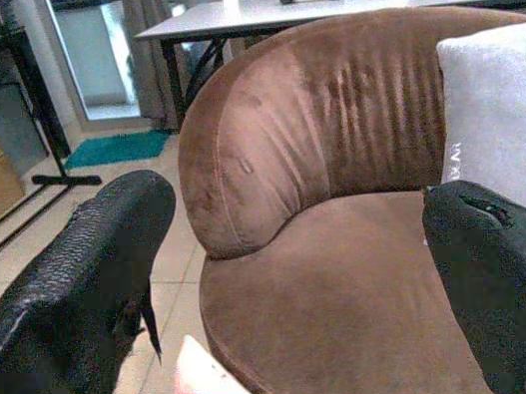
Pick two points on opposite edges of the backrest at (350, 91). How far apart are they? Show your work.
Actual size ≈ 39.8 cm
Edge pixels: (324, 20), (387, 190)
Apparent size = √((387 − 324)² + (190 − 20)²) = 181 px
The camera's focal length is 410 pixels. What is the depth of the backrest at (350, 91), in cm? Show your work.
Depth = focal length × actual size ÷ apparent size = 410 × 39.8 ÷ 181 = 90.2 cm
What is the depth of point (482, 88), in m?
0.663
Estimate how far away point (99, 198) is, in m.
0.081
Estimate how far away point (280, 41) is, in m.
0.865
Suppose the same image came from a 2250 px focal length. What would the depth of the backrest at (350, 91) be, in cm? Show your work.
Depth = focal length × actual size ÷ apparent size = 2250 × 39.8 ÷ 181 = 494.8 cm
